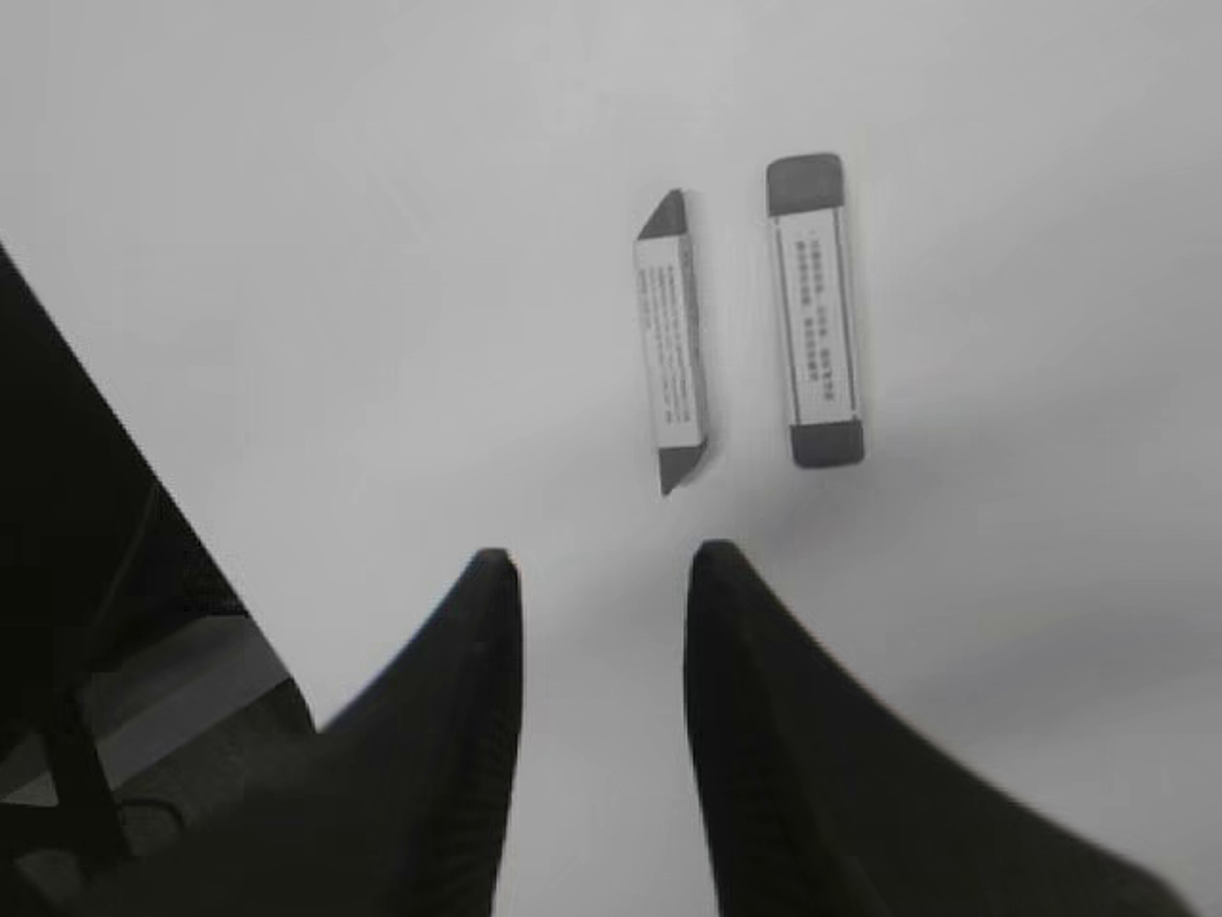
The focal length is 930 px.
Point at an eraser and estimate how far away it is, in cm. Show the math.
Location: (808, 230)
Edge pixels: (803, 157), (827, 466)
Apparent size = √((827 - 803)² + (466 - 157)²) = 310 px
Physical size ≈ 6.6 cm
Depth = focal length × physical size / apparent size = 930 × 6.6 / 310 = 19.8 cm
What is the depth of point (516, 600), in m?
0.115
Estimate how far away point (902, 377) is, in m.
0.205
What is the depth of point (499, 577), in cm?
10.8
